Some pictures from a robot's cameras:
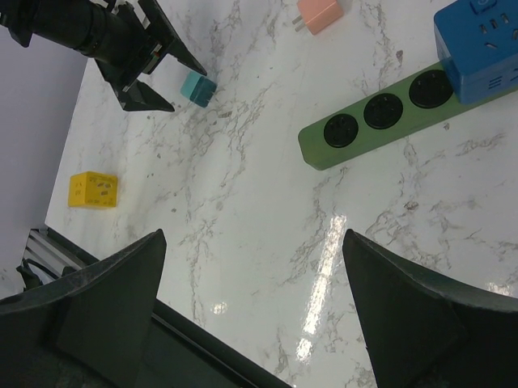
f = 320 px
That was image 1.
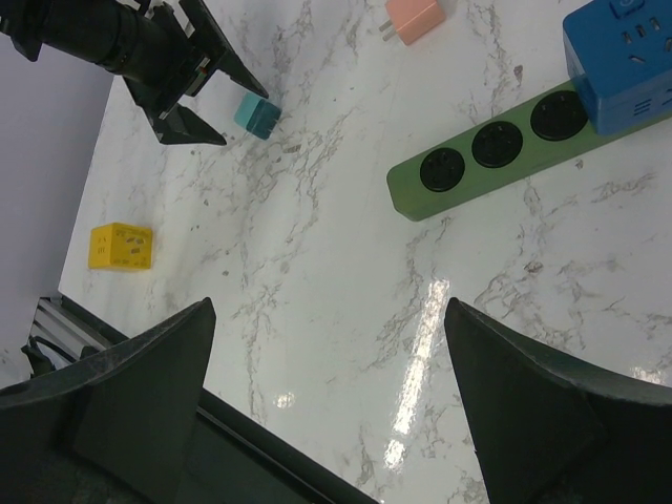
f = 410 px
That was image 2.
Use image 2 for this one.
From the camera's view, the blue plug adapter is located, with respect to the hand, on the right.
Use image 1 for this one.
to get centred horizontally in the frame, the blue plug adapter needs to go left.
